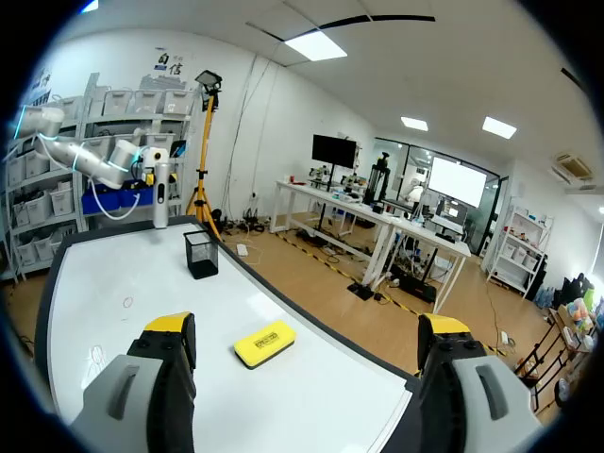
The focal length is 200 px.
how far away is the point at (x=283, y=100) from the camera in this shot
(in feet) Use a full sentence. Measured from the camera, the point at (x=283, y=100) is 8.9 ft away.
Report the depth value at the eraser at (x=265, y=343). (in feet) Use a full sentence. Along the camera's viewing axis, the eraser at (x=265, y=343) is 0.9 ft out.
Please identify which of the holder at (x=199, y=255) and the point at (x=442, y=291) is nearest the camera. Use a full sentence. Of the holder at (x=199, y=255) and the point at (x=442, y=291), the shallower in depth is the holder at (x=199, y=255).
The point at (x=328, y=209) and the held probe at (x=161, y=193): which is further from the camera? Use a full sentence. Between the point at (x=328, y=209) and the held probe at (x=161, y=193), the more distant from the lens is the point at (x=328, y=209).
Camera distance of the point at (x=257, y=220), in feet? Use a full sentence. Measured from the camera, the point at (x=257, y=220) is 10.0 ft away.
